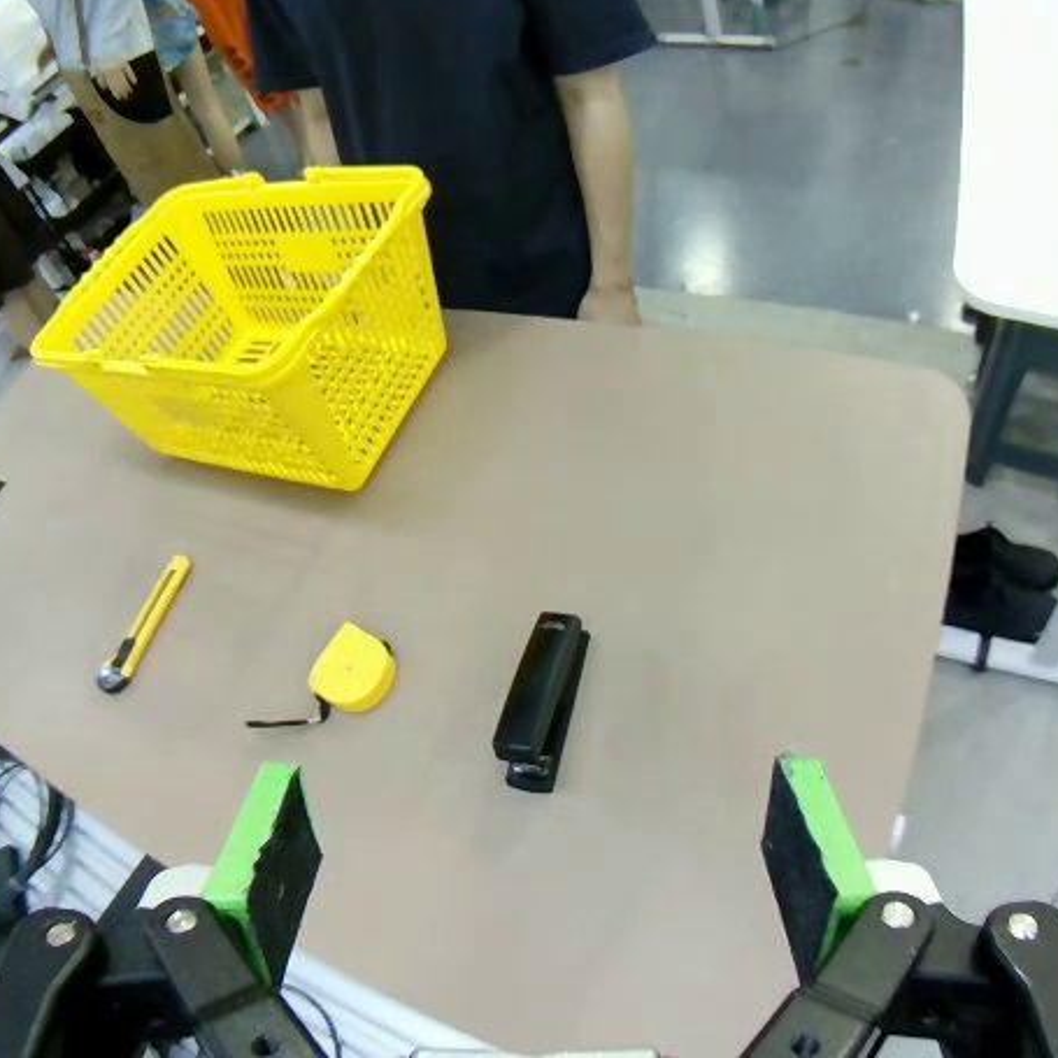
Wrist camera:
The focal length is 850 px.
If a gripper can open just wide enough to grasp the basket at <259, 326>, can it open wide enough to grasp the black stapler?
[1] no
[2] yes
2
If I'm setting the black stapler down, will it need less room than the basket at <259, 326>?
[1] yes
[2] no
1
